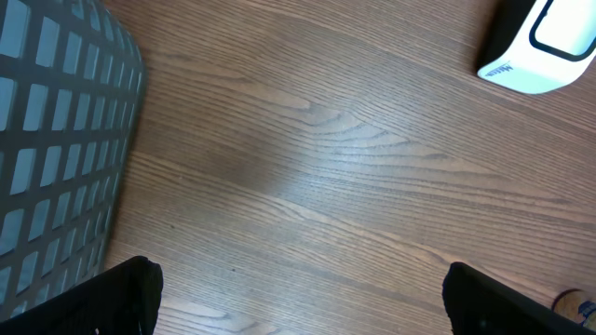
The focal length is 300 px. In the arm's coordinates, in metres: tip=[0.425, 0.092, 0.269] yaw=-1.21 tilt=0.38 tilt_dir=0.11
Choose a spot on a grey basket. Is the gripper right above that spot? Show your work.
Grey basket: at (73, 69)
Going straight down, the gripper lands at: (276, 175)
Offset right in the image: about -0.130 m
Offset up in the image: about 0.085 m
Image right, in the arm's axes = (cos(yaw), sin(yaw)) = (cos(-1.21), sin(-1.21)) = (0.353, -0.936)
Image up, in the arm's axes = (-sin(yaw), cos(yaw)) = (0.936, 0.353)
Move = offset right * image right + offset up * image up = -0.130 * (0.353, -0.936) + 0.085 * (0.936, 0.353) = (0.034, 0.152) m
New position = tip + move = (0.425, 0.092) + (0.034, 0.152) = (0.459, 0.244) m
Length of the move = sqrt(0.034^2 + 0.152^2) = 0.156 m
Lined up (within 0.02 m)? 0.156 >= 0.02, so no
